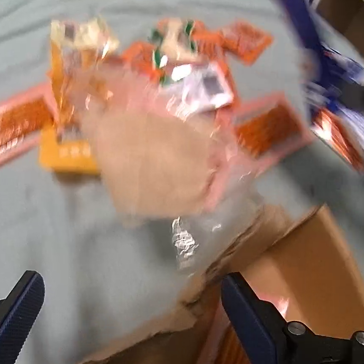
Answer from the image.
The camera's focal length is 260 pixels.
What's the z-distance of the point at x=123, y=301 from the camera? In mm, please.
151 mm

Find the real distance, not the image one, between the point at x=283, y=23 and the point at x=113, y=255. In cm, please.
42.8 cm

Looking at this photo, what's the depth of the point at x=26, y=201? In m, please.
0.161 m

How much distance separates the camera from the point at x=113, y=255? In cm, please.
16.2 cm

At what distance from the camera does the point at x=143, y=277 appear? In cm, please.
16.0 cm

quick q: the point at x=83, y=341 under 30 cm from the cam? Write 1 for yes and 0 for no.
1

